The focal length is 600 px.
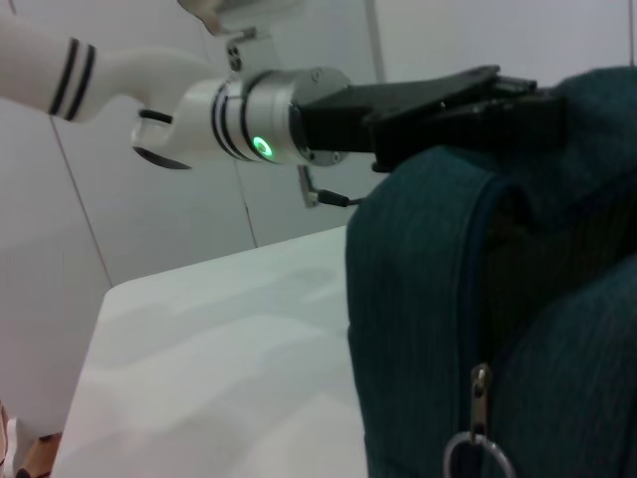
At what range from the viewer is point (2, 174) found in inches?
54.62

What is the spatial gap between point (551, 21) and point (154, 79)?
453 mm

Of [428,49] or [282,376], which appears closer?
[282,376]

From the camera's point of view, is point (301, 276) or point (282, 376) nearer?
point (282, 376)

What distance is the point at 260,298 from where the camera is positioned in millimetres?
660

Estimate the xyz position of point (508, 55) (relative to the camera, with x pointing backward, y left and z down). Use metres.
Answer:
(-0.784, -0.236, -0.240)

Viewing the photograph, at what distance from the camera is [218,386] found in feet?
1.694

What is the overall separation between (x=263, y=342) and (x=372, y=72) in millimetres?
876

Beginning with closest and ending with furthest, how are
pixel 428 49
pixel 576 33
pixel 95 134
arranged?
pixel 576 33 → pixel 428 49 → pixel 95 134

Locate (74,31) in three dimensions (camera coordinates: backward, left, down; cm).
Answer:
(-119.4, 49.3, -41.1)

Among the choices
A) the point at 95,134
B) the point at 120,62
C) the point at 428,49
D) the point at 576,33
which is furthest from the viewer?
the point at 95,134

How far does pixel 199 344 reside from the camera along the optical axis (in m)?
0.594

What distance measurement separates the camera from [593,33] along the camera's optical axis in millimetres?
618

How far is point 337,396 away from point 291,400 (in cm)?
3.7

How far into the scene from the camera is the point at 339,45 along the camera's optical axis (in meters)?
1.272

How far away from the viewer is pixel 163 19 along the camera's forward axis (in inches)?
47.37

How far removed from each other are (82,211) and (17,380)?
530 millimetres

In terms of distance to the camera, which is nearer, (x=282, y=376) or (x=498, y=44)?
(x=282, y=376)

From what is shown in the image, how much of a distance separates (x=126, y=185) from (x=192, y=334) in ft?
2.987

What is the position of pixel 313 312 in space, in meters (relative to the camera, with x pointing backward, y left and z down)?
(-0.605, 0.012, 0.072)

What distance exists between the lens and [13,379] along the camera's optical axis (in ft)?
5.293

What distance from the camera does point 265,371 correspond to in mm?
523

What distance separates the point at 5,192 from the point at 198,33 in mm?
602
